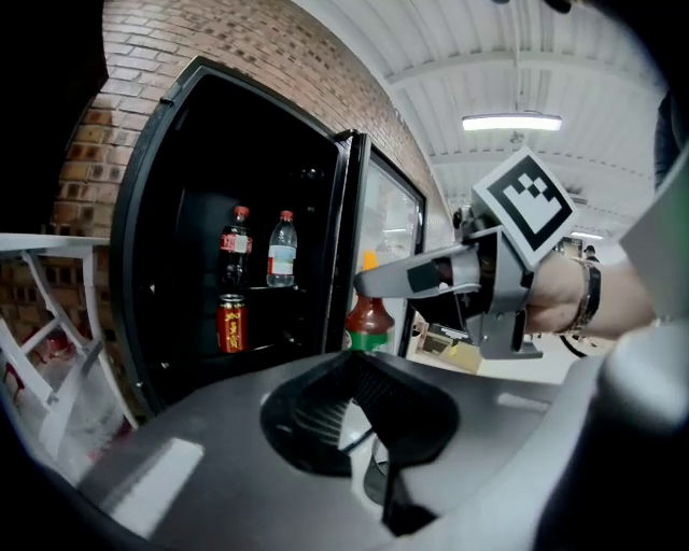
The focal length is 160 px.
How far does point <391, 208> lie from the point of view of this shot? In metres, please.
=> about 0.434 m
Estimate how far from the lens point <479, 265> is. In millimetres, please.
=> about 99 mm
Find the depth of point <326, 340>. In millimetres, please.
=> about 343 mm
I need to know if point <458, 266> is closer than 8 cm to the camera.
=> nope
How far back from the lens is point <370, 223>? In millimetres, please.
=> about 374 mm
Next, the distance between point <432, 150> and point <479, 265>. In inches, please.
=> about 131.8 in
